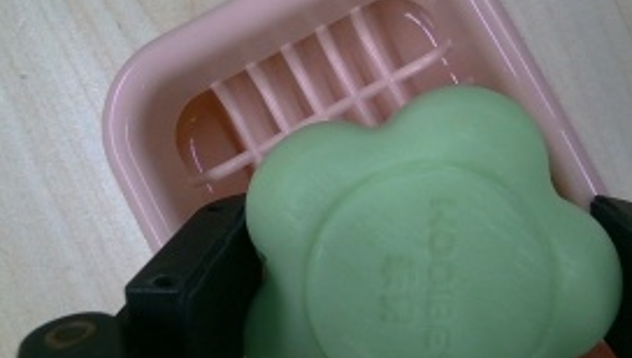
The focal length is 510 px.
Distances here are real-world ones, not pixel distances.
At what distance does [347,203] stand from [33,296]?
0.111 m

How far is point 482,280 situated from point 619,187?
0.275 feet

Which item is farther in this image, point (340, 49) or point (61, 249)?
point (61, 249)

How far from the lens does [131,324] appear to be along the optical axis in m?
0.067

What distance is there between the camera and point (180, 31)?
105mm

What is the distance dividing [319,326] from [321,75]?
0.067 m

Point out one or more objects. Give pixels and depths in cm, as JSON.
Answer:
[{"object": "green flower-shaped soap", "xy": [428, 312], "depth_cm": 6.5}, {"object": "pink soap dish", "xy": [145, 98], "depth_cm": 10.5}]

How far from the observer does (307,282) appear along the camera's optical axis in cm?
6.8

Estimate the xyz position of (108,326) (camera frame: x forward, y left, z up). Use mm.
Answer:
(67, 26, -19)

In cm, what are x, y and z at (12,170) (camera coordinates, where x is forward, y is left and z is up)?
(14.3, 8.0, 0.2)

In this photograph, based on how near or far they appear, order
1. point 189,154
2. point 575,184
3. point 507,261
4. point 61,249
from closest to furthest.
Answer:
1. point 507,261
2. point 575,184
3. point 189,154
4. point 61,249

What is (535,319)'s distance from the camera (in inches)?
2.54

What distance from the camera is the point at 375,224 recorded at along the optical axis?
0.216 feet

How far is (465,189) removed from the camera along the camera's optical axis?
6.4 cm

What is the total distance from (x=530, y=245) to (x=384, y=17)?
7.2 centimetres

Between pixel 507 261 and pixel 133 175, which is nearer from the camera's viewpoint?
pixel 507 261

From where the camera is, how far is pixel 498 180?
0.217ft

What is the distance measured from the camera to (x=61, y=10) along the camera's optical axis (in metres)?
0.144
